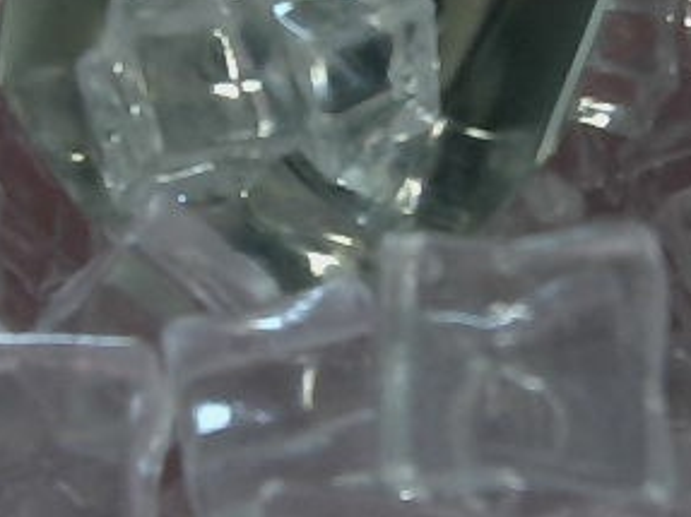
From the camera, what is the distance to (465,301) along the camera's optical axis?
0.122 m

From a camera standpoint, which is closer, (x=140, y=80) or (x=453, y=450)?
(x=453, y=450)

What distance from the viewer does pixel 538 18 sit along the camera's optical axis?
170mm

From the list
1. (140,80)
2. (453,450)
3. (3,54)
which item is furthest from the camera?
(3,54)

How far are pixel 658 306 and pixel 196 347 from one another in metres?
0.051

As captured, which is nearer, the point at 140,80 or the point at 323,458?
the point at 323,458

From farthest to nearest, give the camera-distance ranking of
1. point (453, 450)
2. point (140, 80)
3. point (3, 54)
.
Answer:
point (3, 54)
point (140, 80)
point (453, 450)

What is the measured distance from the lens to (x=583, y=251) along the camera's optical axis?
124mm

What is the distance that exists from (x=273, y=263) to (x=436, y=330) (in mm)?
33

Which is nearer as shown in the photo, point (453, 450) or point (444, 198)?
point (453, 450)

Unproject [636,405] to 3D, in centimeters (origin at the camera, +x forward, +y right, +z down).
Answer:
(11.6, 3.0, 1.5)

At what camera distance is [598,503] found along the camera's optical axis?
10.9 centimetres

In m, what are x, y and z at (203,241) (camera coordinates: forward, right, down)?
(0.141, -0.018, -0.002)

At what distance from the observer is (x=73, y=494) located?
0.118 m

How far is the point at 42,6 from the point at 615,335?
113mm

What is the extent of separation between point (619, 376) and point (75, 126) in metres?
0.098

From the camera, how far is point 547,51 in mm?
168

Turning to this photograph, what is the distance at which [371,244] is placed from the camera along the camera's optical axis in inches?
5.91

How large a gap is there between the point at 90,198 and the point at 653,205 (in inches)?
3.45

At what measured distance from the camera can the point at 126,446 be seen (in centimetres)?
12.0

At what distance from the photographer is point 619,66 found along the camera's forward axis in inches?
7.54

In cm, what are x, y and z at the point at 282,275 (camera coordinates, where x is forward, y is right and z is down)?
(14.7, -0.8, 0.2)

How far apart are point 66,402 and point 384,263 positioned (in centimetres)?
3.7
